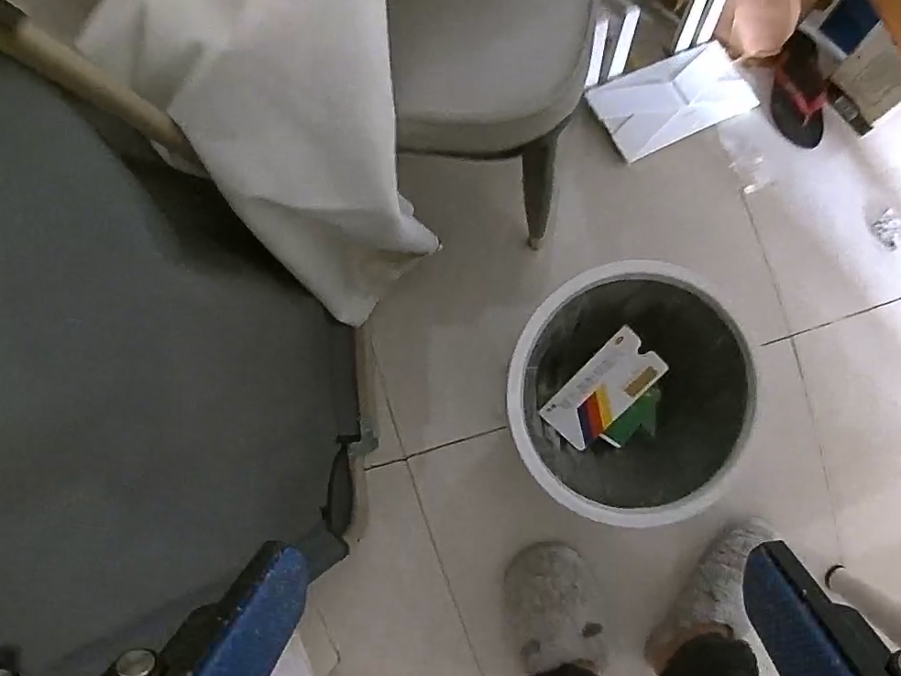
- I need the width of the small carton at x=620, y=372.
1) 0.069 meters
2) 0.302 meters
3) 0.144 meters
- 1
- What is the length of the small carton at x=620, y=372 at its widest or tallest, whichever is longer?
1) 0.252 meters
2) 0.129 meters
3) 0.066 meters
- 2
